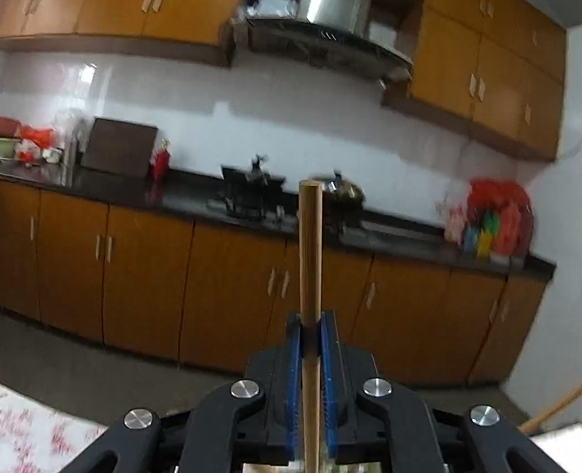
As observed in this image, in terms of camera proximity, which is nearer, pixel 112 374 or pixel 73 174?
pixel 112 374

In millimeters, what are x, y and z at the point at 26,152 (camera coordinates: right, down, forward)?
(-1529, -474, 1507)

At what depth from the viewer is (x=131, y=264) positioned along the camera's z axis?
1.35 metres

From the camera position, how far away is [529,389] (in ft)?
5.10

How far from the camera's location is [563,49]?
1510 millimetres

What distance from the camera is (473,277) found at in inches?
60.34

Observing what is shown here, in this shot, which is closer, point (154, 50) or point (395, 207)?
point (154, 50)

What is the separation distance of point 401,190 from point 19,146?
7.580 ft

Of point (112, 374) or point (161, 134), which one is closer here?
point (112, 374)

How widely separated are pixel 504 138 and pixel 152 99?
2027mm

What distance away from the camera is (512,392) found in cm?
168.4

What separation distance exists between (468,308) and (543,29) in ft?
6.06

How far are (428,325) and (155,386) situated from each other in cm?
131.1

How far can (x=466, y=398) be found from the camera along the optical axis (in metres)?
1.65

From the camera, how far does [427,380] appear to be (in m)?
1.65

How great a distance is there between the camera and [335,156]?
191.0cm

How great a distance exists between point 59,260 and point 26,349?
0.47 metres

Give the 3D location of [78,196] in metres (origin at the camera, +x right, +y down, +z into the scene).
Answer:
(-0.902, -0.166, 1.260)

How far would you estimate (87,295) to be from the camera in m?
1.36

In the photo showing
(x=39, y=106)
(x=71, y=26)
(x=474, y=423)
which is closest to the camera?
(x=474, y=423)

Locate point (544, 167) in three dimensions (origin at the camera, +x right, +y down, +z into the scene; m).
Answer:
(1.636, -0.448, 1.773)

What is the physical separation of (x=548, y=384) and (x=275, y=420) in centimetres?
214.4

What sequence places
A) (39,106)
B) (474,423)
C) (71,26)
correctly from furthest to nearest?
1. (39,106)
2. (71,26)
3. (474,423)
